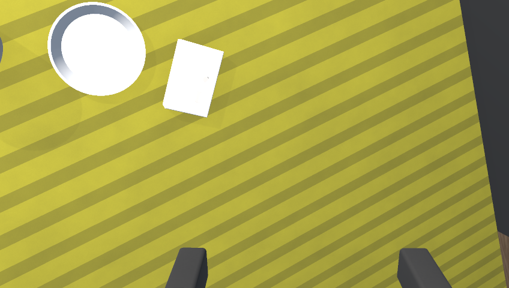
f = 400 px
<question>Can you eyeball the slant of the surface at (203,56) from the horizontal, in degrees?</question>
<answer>0</answer>
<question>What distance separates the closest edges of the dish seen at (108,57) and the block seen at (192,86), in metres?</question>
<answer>0.026</answer>
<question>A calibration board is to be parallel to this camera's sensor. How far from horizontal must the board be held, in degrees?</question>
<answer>24</answer>
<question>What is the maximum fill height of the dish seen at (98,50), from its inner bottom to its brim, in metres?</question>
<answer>0.010</answer>
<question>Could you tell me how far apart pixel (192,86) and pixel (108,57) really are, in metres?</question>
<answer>0.079</answer>
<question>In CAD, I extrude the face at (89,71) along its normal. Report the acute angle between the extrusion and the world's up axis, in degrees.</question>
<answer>0</answer>
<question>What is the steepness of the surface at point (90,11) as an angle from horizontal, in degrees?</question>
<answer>55</answer>
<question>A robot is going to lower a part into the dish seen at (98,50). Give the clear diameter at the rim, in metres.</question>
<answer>0.075</answer>
